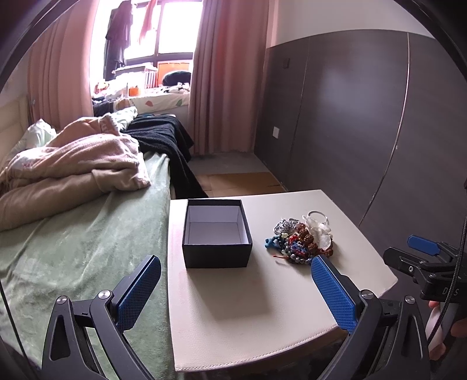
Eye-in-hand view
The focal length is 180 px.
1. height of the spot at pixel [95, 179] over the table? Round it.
6 cm.
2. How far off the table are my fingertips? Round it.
15 cm.
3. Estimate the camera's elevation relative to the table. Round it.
25 cm.
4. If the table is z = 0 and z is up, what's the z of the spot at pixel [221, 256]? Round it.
3 cm.
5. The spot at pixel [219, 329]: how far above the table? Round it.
0 cm.
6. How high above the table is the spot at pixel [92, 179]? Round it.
6 cm.
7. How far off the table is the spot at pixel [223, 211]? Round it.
3 cm.
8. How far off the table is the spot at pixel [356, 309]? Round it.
19 cm.
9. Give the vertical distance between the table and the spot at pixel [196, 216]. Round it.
2 cm.
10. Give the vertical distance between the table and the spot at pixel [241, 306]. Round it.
0 cm.
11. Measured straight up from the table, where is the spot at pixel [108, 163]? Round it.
8 cm.
